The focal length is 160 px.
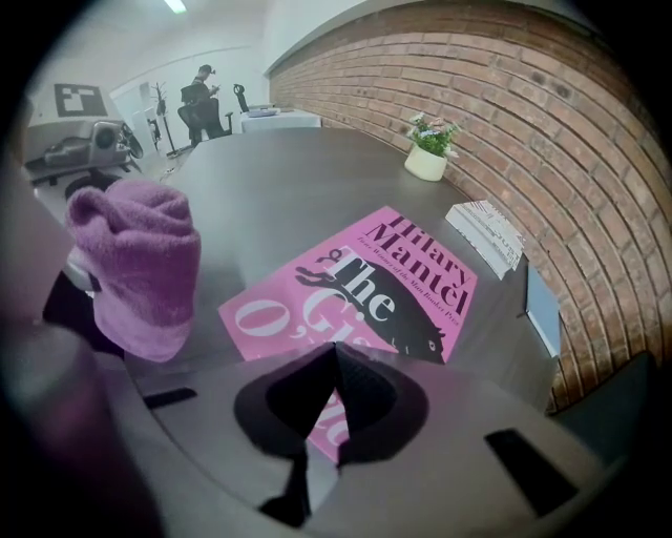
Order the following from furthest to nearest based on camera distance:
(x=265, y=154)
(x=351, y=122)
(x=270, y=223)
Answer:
(x=351, y=122) → (x=265, y=154) → (x=270, y=223)

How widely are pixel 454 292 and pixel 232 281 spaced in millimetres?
246

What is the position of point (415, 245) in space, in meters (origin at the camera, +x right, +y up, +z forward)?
(0.098, 0.026, 0.182)

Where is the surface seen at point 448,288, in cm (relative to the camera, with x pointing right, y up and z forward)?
(12.5, -2.4, 15.2)

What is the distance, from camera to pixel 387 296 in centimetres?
13.8

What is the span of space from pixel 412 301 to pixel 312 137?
671 millimetres

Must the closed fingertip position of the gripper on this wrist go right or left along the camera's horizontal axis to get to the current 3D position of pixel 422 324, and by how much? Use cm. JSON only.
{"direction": "right", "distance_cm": 8.5}

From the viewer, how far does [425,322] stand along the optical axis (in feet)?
0.42

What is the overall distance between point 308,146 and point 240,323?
531 mm

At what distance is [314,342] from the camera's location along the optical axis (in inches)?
4.31

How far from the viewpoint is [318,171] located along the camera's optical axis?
12.72 inches

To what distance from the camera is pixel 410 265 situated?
163 mm

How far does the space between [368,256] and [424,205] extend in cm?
25.0

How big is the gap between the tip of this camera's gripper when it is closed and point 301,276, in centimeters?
5.9

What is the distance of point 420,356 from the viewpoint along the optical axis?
110 millimetres

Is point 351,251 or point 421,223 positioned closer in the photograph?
point 351,251

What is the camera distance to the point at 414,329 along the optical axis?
123 millimetres

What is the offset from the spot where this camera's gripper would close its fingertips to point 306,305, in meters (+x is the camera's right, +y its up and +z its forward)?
(-0.017, 0.022, 0.018)

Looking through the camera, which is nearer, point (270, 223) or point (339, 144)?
point (270, 223)

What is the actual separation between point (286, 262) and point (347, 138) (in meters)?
0.66

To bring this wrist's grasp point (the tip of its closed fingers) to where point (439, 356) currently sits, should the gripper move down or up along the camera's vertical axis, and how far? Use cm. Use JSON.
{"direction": "down", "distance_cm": 2.4}

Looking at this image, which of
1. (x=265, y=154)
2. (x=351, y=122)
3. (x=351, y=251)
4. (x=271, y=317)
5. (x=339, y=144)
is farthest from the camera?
(x=351, y=122)

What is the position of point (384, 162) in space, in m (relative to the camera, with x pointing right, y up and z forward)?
(0.153, 0.324, 0.428)

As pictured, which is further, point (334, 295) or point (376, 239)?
point (376, 239)

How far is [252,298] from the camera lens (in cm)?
12.2

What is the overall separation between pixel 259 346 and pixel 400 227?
202mm

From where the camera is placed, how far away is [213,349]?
11.4 cm
